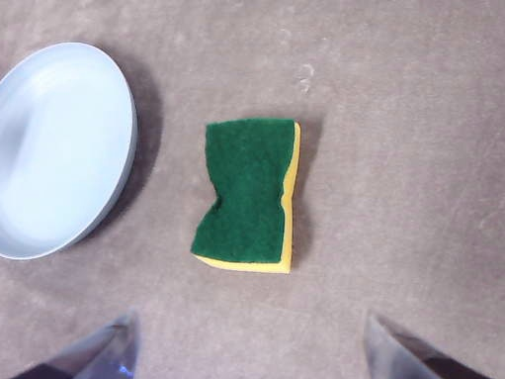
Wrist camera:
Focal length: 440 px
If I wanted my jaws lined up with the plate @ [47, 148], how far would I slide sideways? 19.4 cm to the left
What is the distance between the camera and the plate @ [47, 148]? 42.5 cm
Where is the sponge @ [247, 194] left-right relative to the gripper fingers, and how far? 0.3 cm to the left
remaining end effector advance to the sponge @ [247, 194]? 17.3 cm
